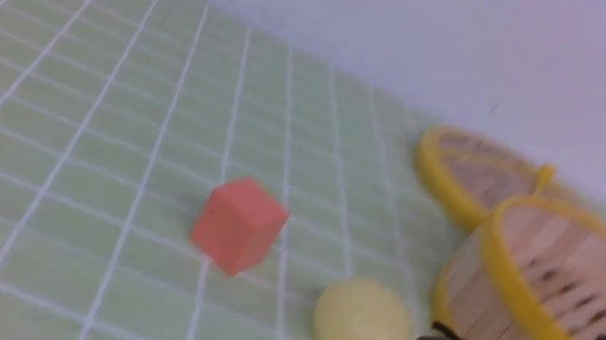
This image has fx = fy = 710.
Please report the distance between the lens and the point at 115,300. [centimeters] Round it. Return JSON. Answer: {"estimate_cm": 33}
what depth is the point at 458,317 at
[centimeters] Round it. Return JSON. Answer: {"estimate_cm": 44}
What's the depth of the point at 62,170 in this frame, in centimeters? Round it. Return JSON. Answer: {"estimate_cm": 39}
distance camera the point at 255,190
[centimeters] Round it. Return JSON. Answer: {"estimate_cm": 40}
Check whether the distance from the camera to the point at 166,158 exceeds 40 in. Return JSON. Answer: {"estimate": false}
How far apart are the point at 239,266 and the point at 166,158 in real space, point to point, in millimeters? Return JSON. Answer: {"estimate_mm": 108}
